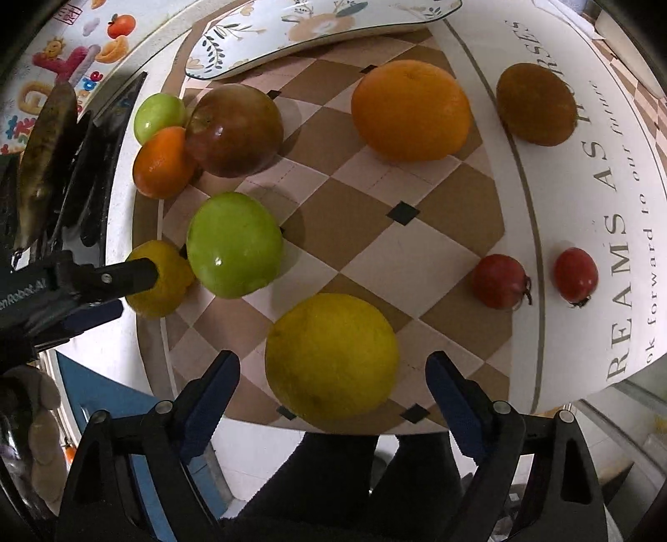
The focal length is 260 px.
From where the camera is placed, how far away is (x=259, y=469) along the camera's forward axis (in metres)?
1.012

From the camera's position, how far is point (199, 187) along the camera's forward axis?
18.2 cm

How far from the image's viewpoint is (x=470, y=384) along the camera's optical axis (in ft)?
0.256

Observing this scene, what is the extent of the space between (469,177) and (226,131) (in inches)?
5.66

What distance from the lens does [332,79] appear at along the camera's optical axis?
151 mm

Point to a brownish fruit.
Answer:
[535,104]

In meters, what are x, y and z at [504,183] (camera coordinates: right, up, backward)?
(0.106, 0.061, -0.123)

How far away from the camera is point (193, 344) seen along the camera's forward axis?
0.601ft

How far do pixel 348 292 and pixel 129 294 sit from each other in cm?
13.2

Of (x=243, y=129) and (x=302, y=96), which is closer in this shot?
(x=243, y=129)

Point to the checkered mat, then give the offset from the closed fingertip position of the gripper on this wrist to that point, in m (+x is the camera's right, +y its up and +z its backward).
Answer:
(358, 233), offset (0.014, 0.066, -0.019)

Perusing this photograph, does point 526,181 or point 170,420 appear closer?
point 170,420

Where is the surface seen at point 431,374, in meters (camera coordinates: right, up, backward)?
(0.043, -0.039, -0.101)

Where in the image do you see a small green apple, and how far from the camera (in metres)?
(158,116), 0.157 metres

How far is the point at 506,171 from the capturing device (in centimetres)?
12.2

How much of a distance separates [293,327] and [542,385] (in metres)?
0.160

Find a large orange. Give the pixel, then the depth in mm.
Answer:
[411,111], 95 mm

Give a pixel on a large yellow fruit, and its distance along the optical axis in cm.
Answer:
(331,358), 9.7 cm

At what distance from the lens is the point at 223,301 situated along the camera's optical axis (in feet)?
0.570

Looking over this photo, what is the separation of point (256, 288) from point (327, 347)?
6.0 centimetres

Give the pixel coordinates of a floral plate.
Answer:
(316, 25)

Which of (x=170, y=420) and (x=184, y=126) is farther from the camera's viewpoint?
(x=184, y=126)

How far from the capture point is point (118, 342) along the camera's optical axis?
222 millimetres
